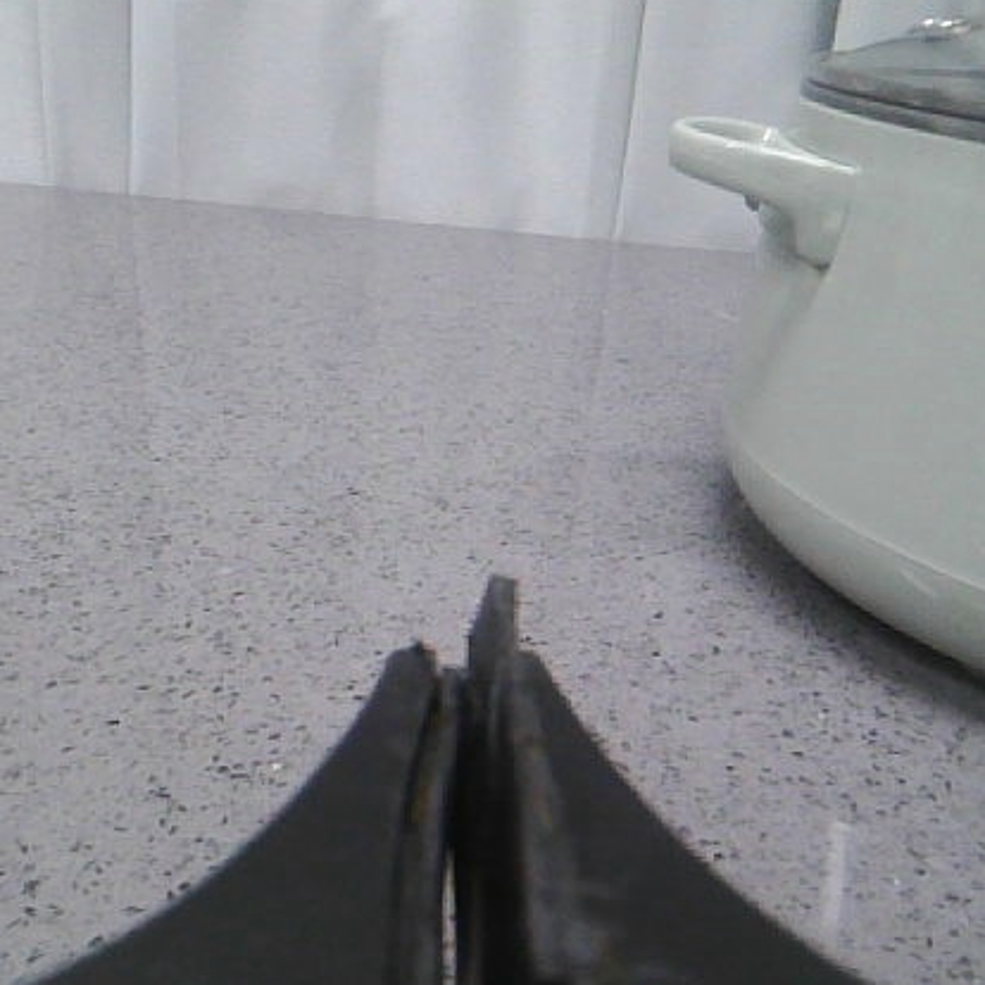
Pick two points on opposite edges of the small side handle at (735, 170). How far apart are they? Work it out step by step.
Real size ≈ 5.3 cm
Edges: (669, 139), (843, 221)
Apparent size = √((843 − 669)² + (221 − 139)²) = 192 px
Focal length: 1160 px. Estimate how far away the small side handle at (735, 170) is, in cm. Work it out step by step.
Depth = focal length × real size ÷ apparent size = 1160 × 5.3 ÷ 192 = 32.0 cm
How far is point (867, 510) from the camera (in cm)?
28.9
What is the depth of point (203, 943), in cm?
6.5
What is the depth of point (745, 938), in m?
0.070
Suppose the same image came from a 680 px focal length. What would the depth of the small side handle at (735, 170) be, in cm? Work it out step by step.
Depth = focal length × real size ÷ apparent size = 680 × 5.3 ÷ 192 = 18.8 cm
